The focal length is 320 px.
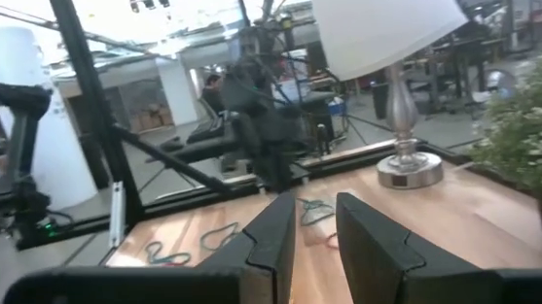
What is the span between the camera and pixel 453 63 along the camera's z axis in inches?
176.33

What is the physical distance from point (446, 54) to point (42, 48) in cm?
523.2

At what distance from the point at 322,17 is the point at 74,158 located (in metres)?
3.957

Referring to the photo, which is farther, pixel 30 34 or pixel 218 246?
pixel 30 34

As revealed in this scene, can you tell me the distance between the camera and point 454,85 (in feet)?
14.873

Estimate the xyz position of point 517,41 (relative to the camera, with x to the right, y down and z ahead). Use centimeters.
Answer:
(337.1, -151.9, 410.9)

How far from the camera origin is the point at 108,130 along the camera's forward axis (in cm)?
70.9

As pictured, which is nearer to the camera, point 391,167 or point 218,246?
point 218,246

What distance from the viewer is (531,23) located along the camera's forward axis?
3953 mm

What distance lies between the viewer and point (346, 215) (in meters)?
0.090

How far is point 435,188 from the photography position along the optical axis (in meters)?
0.568

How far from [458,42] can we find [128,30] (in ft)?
15.534

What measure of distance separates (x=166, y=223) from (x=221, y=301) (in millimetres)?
731

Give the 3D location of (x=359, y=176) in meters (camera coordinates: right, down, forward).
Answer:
(0.203, 0.056, 0.715)

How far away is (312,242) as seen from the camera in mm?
495

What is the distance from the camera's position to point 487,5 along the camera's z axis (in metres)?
4.206

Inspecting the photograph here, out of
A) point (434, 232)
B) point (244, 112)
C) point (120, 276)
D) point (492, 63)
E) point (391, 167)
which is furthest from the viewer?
point (492, 63)

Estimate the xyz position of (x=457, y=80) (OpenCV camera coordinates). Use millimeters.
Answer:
(2761, -1063, 4498)

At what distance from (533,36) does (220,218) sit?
16.892 ft

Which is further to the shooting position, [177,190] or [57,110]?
[57,110]

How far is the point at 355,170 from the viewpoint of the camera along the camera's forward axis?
76.3cm

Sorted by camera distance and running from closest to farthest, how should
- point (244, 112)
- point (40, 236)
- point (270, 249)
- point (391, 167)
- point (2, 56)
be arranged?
1. point (270, 249)
2. point (244, 112)
3. point (391, 167)
4. point (40, 236)
5. point (2, 56)

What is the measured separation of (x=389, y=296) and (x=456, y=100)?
5.145 meters
